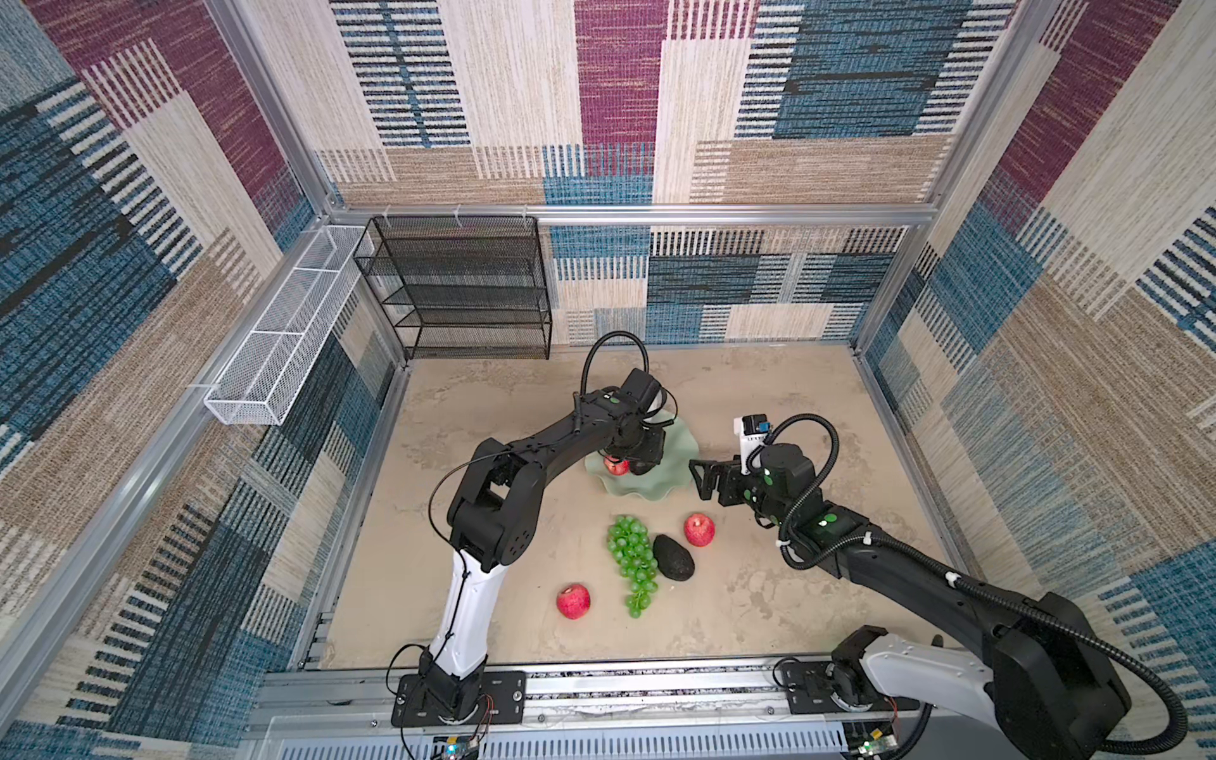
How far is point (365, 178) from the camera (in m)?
0.912
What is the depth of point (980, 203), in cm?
86.1
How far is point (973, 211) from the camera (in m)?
0.879
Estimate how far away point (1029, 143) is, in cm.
75.7
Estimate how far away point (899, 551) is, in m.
0.547
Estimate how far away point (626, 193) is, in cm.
95.2
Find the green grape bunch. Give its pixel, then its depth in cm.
(631, 546), 86.8 cm
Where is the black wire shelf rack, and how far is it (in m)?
(453, 287), 1.129 m
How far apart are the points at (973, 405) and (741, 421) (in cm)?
48.3
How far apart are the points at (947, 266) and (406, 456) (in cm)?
117.6
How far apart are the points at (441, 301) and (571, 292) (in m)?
0.315
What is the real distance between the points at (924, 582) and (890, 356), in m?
0.792
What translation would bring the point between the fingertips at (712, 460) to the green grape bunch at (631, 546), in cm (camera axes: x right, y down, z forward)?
-14.3, 15.9, 1.5
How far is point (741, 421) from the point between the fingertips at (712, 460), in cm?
12.1
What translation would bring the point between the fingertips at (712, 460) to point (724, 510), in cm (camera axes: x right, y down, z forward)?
4.5, 11.3, 9.9
